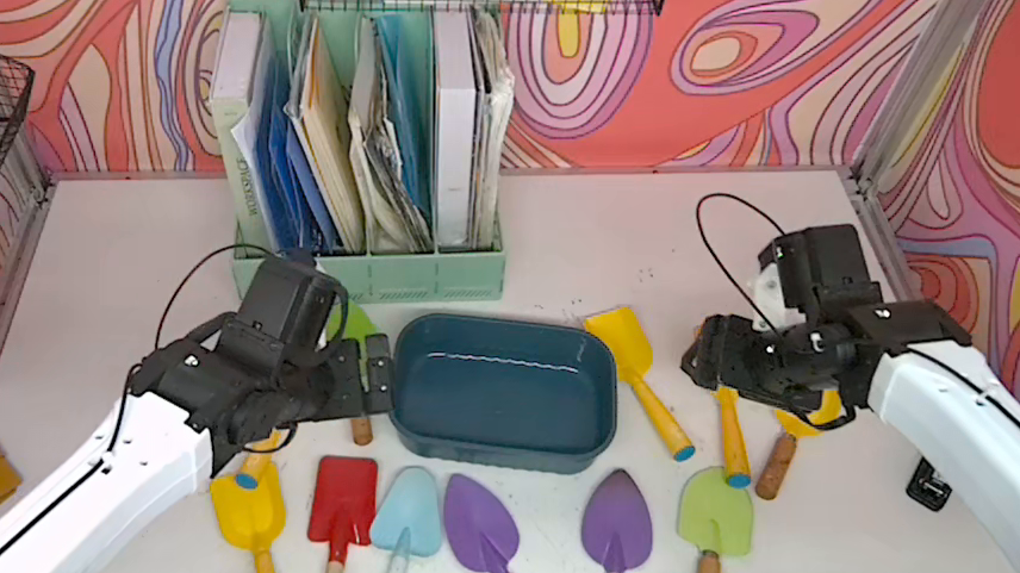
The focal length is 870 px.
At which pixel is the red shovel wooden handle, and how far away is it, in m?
(341, 490), 0.928 m
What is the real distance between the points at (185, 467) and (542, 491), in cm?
50.5
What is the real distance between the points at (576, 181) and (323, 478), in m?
0.589
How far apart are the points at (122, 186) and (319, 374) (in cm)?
68.9
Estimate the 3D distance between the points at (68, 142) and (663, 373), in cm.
85.1
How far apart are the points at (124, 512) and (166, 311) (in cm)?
25.5
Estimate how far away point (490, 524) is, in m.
0.907
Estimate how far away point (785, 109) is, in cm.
119.5
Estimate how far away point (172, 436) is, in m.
0.527
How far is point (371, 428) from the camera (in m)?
0.961
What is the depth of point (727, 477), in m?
0.927
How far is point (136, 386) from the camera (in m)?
0.554
